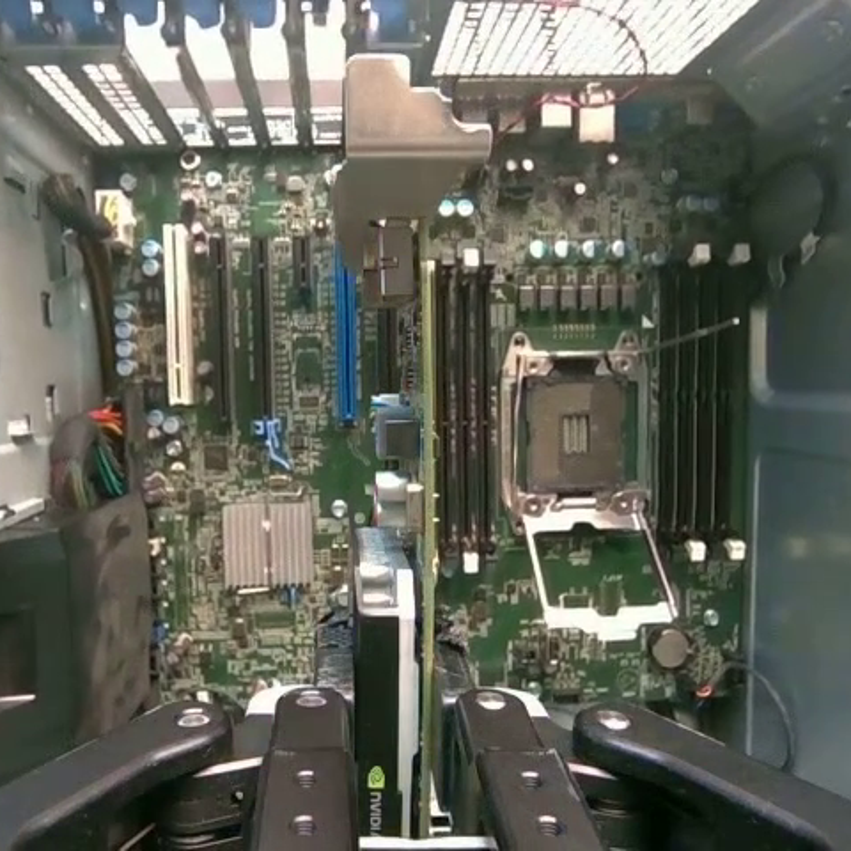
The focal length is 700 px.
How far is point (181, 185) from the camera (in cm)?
34.3
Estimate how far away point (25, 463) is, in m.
0.262
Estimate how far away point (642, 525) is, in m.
0.345
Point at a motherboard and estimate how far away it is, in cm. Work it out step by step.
Position in the image: (578, 256)
Edge pixels: (127, 409), (744, 397)
Apparent size = √((744 - 127)² + (409 - 397)²) = 617 px
Actual size ≈ 31.1 cm
Distance from the camera = focal length × actual size / apparent size = 700 × 31.1 / 617 = 35.3 cm
